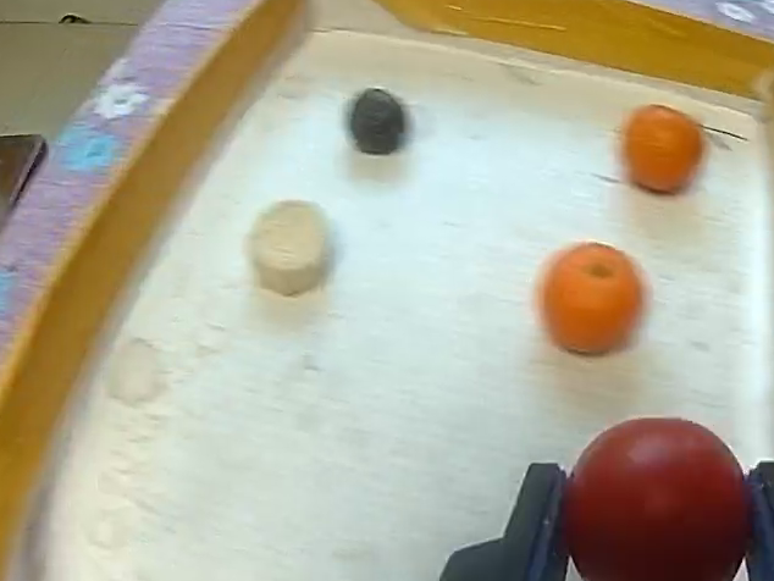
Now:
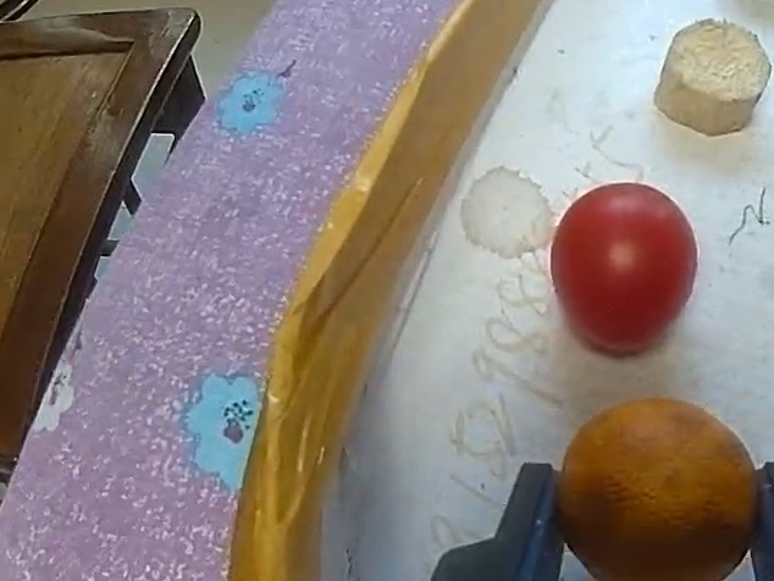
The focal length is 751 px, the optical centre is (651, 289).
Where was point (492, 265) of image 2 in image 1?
[121, 412]
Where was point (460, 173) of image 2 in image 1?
[111, 343]
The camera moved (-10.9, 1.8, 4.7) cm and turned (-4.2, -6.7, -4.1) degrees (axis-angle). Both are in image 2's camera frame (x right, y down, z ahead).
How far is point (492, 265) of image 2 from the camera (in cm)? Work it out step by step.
Same point in image 1: (121, 412)
Lens distortion: too large to triangulate
Estimated depth ≈ 16.3 cm
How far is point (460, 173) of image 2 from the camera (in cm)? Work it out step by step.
Same point in image 1: (111, 343)
Lens distortion: too large to triangulate
Estimated depth ≈ 17.5 cm
